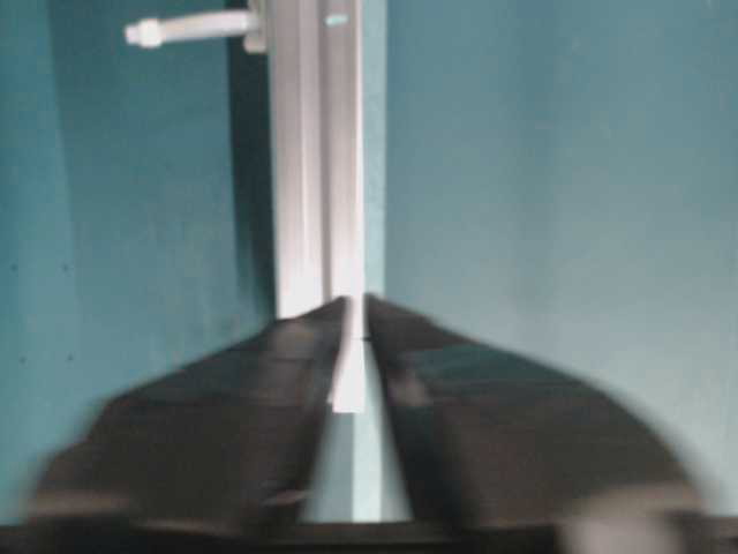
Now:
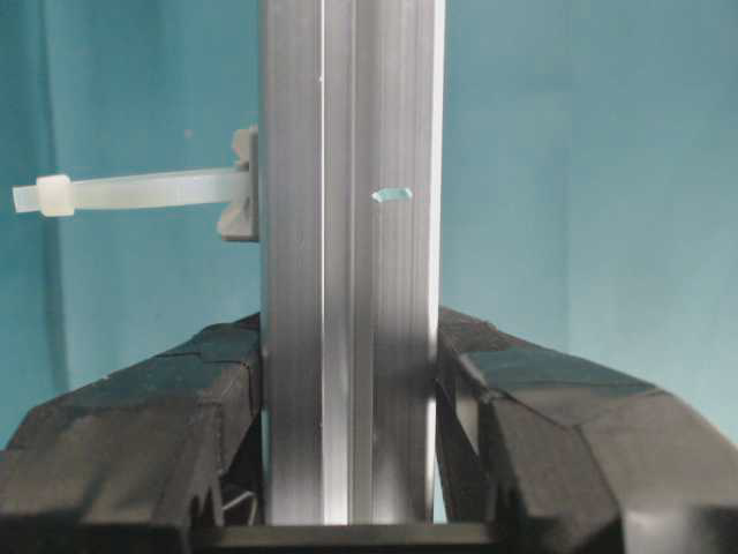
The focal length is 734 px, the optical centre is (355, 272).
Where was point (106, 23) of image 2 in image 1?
out of view
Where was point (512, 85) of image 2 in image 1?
out of view
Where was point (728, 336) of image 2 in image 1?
out of view
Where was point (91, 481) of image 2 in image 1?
on the gripper
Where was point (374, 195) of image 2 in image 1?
moved
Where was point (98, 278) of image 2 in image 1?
out of view
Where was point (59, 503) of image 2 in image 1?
on the gripper
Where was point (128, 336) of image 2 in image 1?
out of view
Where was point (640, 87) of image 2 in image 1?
out of view
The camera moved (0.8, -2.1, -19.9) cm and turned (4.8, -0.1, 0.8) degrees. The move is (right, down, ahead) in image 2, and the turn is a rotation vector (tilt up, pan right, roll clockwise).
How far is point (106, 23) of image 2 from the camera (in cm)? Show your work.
Same point in image 1: out of view, so can't triangulate
Estimated depth ~ 45.7 cm
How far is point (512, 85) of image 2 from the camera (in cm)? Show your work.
Same point in image 1: out of view, so can't triangulate
Estimated depth ~ 46.8 cm
